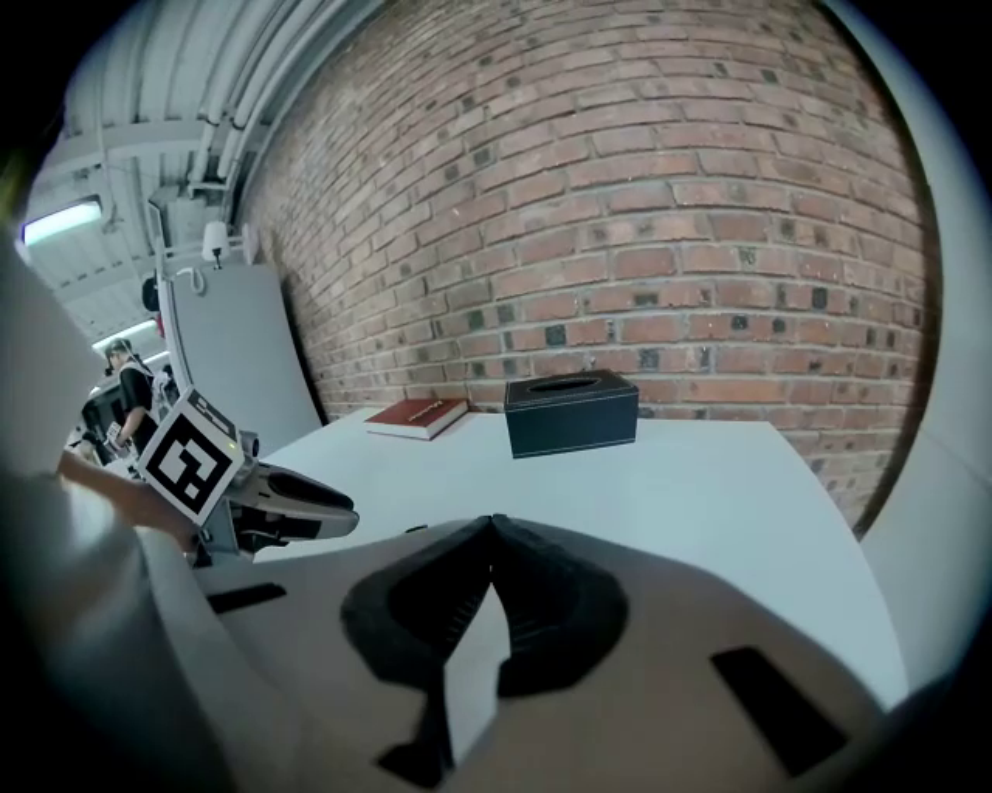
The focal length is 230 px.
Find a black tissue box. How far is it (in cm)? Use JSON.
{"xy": [577, 411], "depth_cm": 32.9}
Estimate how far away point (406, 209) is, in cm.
47.2
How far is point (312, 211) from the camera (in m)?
0.614
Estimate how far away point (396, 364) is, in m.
0.684
